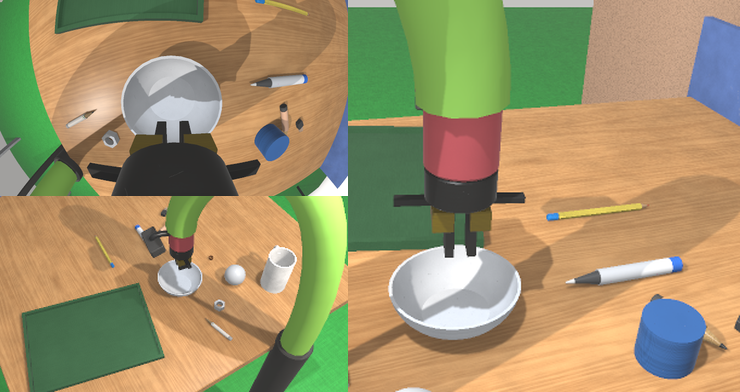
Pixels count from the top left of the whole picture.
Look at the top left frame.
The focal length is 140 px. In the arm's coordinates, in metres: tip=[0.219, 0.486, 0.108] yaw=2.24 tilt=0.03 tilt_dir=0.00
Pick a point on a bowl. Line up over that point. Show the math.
Bowl: pixel (171, 98)
Where the gripper would land: (173, 102)
Offset right in the picture ~ -0.003 m
Offset up in the picture ~ 0.007 m
Picture right, in the arm's axes = (cos(yaw), sin(yaw)) = (cos(2.24), sin(2.24)) = (-0.620, 0.784)
Picture up, in the arm's axes = (-sin(yaw), cos(yaw)) = (-0.784, -0.620)
Move = offset right * picture right + offset up * picture up = -0.003 * (-0.620, 0.784) + 0.007 * (-0.784, -0.620) = (-0.004, -0.007) m
Target = tip + move = (0.219, 0.486) + (-0.004, -0.007) = (0.215, 0.479) m
Length of the move = sqrt((-0.004)**2 + (-0.007)**2) = 0.008 m
Lined up before the move (within 0.02 m)? 0.008 < 0.02, so yes
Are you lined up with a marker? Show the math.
Marker: pixel (281, 81)
Where the gripper would land: (173, 102)
Offset right in the picture ~ 0.169 m
Offset up in the picture ~ 0.037 m
Picture right, in the arm's axes = (cos(yaw), sin(yaw)) = (cos(2.24), sin(2.24)) = (-0.620, 0.784)
Picture up, in the arm's axes = (-sin(yaw), cos(yaw)) = (-0.784, -0.620)
Move = offset right * picture right + offset up * picture up = 0.169 * (-0.620, 0.784) + 0.037 * (-0.784, -0.620) = (-0.134, 0.110) m
Target = tip + move = (0.219, 0.486) + (-0.134, 0.110) = (0.085, 0.596) m
Length of the move = sqrt((-0.134)**2 + 0.110**2) = 0.173 m
Lined up (within 0.02 m)? 0.173 >= 0.02, so no
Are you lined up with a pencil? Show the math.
Pencil: pixel (282, 5)
Where the gripper would land: (173, 102)
Offset right in the picture ~ 0.175 m
Offset up in the picture ~ 0.161 m
Picture right, in the arm's axes = (cos(yaw), sin(yaw)) = (cos(2.24), sin(2.24)) = (-0.620, 0.784)
Picture up, in the arm's axes = (-sin(yaw), cos(yaw)) = (-0.784, -0.620)
Move = offset right * picture right + offset up * picture up = 0.175 * (-0.620, 0.784) + 0.161 * (-0.784, -0.620) = (-0.235, 0.037) m
Target = tip + move = (0.219, 0.486) + (-0.235, 0.037) = (-0.016, 0.523) m
Length of the move = sqrt((-0.235)**2 + 0.037**2) = 0.238 m
Lined up (within 0.02 m)? 0.238 >= 0.02, so no
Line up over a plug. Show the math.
Plug: pixel (299, 125)
Where the gripper would land: (173, 102)
Offset right in the picture ~ 0.269 m
Offset up in the picture ~ -0.055 m
Picture right, in the arm's axes = (cos(yaw), sin(yaw)) = (cos(2.24), sin(2.24)) = (-0.620, 0.784)
Picture up, in the arm's axes = (-sin(yaw), cos(yaw)) = (-0.784, -0.620)
Move = offset right * picture right + offset up * picture up = 0.269 * (-0.620, 0.784) + (-0.055) * (-0.784, -0.620) = (-0.124, 0.245) m
Target = tip + move = (0.219, 0.486) + (-0.124, 0.245) = (0.095, 0.731) m
Length of the move = sqrt((-0.124)**2 + 0.245**2) = 0.275 m
Lined up before the move (within 0.02 m)? 0.275 >= 0.02, so no
